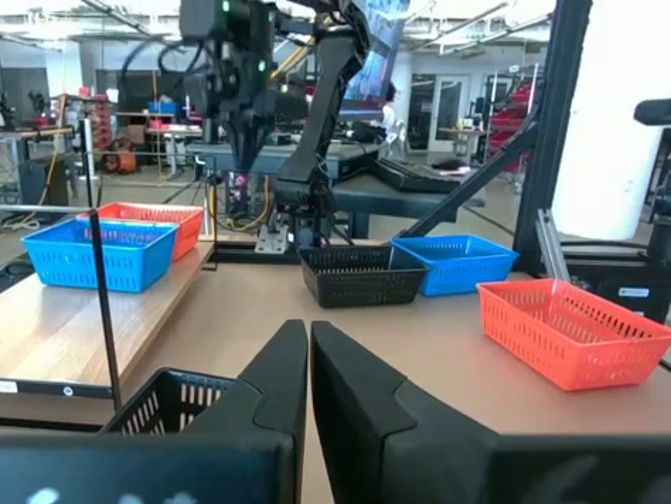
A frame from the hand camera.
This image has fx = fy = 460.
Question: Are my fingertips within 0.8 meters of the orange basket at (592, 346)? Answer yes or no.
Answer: Yes

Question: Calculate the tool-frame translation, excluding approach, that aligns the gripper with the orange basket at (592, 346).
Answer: Right: 0.296 meters; down: 0.169 meters

